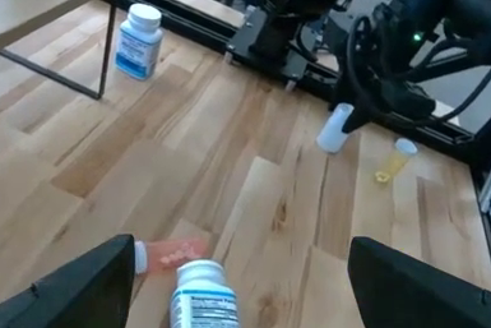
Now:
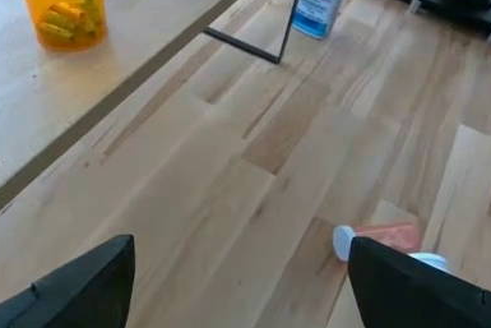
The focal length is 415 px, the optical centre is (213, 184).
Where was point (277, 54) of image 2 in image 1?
[97, 90]
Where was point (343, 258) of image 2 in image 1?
[138, 271]
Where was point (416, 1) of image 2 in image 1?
[228, 54]
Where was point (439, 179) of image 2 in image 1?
[233, 200]
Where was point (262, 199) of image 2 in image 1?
[66, 221]
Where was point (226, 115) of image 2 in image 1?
[40, 144]
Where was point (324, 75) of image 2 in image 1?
[142, 112]
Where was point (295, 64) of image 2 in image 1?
[115, 101]
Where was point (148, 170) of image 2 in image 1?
out of view
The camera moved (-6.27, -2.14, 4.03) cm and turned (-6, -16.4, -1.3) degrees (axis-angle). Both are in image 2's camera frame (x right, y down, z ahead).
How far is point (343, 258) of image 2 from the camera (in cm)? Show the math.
In image 1: (138, 271)
Lens distortion: small
Corrected for the turn = (138, 271) rotated by (6, 16.4, 1.3) degrees = (257, 225)
Disparity in x = 257 − 343 = -86 px
Pixels from centre = 257 − 213 = 44 px
Depth = (focal length × move right − pixels from centre × move ahead) / disparity = (415 × (-6.27) − 44 × 4.03) / (-86) = (-2602.05 − 177.32) / (-86) = -2779.37 / (-86) = 32.3 cm
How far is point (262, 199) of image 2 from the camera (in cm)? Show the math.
In image 1: (66, 221)
Lens distortion: small
Corrected for the turn = (66, 221) rotated by (6, 16.4, 1.3) degrees = (191, 174)
Disparity in x = 191 − 262 = -71 px
Pixels from centre = 191 − 213 = -22 px
Depth = (focal length × move right − pixels from centre × move ahead) / disparity = (415 × (-6.27) − (-22) × 4.03) / (-71) = (-2602.05 − (-88.66)) / (-71) = -2513.39 / (-71) = 35.4 cm
